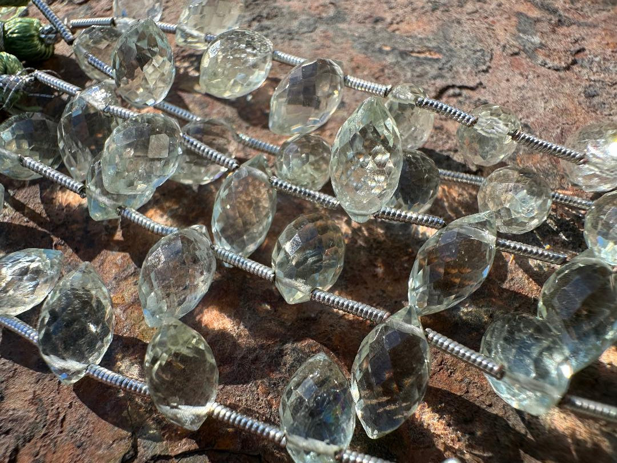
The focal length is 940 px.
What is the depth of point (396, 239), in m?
0.09
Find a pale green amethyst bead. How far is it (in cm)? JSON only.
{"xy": [365, 160], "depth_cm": 8.1}
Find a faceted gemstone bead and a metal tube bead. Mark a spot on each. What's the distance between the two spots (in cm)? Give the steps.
Faceted gemstone bead: pixel (391, 372), depth ≈ 7.4 cm
Metal tube bead: pixel (464, 354), depth ≈ 7.5 cm
Difference in the image plane ≈ 0.6 cm
Depth difference = 7.5 - 7.4 = 0.1 cm
Distance = √(difference in the image plane² + depth difference²) = √(0.6² + 0.1²) = 0.6 cm
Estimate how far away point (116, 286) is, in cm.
8.8
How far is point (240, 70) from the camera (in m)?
0.09
